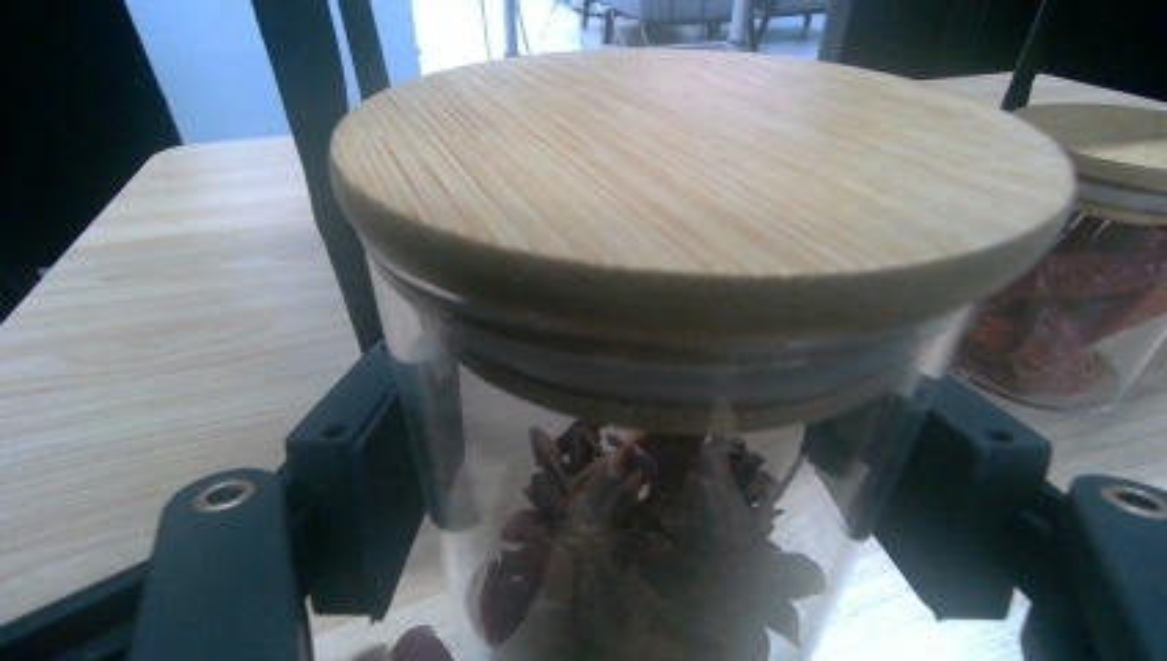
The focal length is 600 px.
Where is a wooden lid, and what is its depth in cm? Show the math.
Pixel: (659, 196)
Edges: (339, 195), (1072, 195)
Span in the image = 1072 − 339 = 733 px
True span ≈ 6.4 cm
Depth = focal length × true span / span in the image = 600 × 6.4 / 733 = 5.2 cm
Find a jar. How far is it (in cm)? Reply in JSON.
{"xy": [692, 238], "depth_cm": 4.4}
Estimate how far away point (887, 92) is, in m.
0.079
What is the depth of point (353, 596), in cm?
7.4
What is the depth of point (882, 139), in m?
0.063
